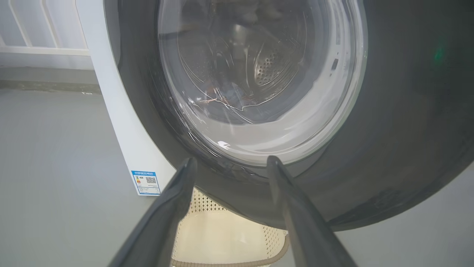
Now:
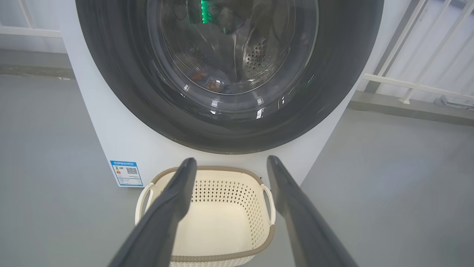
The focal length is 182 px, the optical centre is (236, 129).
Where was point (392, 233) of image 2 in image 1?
[414, 244]
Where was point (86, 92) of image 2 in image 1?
[110, 107]
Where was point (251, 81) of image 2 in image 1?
[263, 92]
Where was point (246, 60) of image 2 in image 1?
[258, 72]
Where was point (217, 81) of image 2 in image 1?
[230, 93]
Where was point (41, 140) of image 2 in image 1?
[67, 151]
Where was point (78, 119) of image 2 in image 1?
[100, 131]
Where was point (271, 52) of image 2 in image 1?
[281, 64]
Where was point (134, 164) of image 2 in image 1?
[154, 173]
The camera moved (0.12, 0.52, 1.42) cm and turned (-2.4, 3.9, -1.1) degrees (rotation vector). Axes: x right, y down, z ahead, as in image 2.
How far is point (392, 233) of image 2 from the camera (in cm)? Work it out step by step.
Same point in image 1: (414, 244)
Lens distortion: too large to triangulate
Estimated depth ≈ 53.9 cm
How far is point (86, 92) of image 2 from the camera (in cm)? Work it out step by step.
Same point in image 1: (110, 107)
Lens distortion: too large to triangulate
Estimated depth ≈ 35.4 cm
